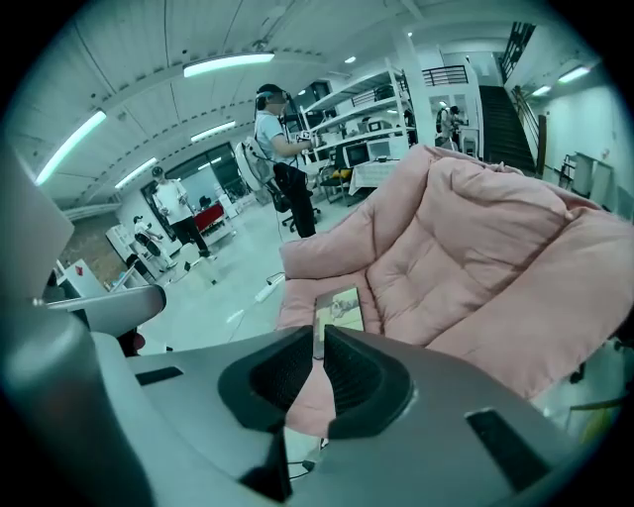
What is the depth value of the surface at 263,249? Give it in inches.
81 in
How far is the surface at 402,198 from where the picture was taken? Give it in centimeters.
42 cm
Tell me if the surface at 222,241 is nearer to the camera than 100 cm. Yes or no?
no
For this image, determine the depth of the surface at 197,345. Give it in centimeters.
103 cm
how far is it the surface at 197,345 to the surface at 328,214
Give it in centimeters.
230 cm
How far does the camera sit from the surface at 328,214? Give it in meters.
2.28 m
